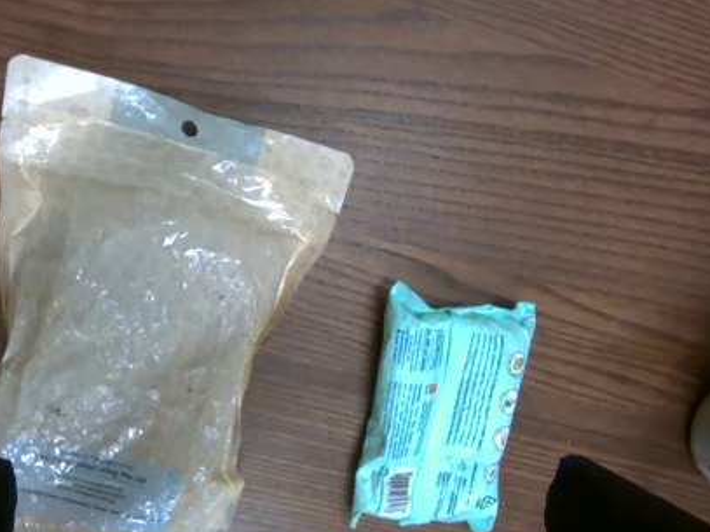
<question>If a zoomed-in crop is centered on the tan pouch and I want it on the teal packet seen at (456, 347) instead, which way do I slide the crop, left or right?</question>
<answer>right</answer>
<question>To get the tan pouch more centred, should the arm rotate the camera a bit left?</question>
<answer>yes</answer>
